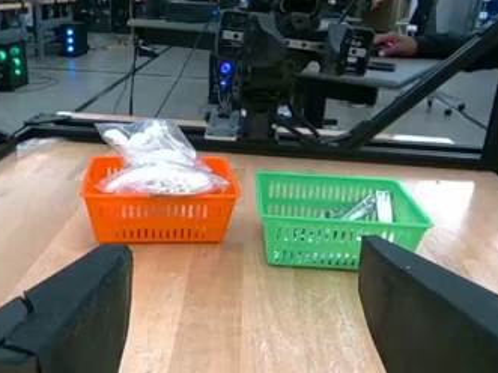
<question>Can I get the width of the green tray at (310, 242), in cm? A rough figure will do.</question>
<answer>14 centimeters</answer>
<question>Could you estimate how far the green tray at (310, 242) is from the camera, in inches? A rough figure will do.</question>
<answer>17 inches</answer>
